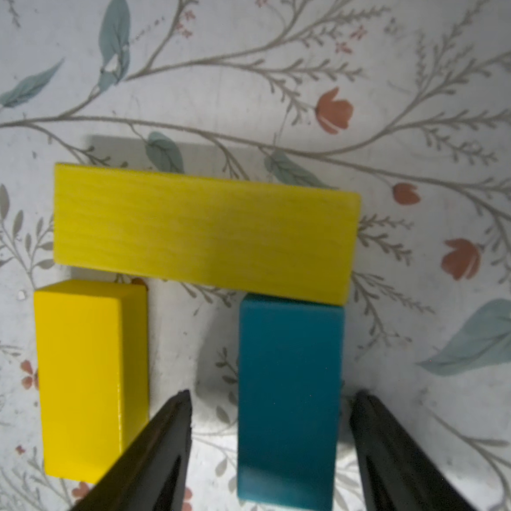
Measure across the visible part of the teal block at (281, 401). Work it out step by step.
Actual span ≈ 2.9 cm
Edges: (238, 400), (339, 404)
Span in the image = sqrt((339 - 238)^2 + (404 - 400)^2) = 101 px
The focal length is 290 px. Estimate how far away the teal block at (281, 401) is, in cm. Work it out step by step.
Distance from the camera = focal length * actual span / span in the image = 290 * 2.9 / 101 = 8.3 cm
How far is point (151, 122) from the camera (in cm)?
9.5
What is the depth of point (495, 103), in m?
0.081
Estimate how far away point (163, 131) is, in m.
0.095
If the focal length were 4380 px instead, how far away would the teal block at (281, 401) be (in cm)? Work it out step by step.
Distance from the camera = focal length * actual span / span in the image = 4380 * 2.9 / 101 = 125.8 cm
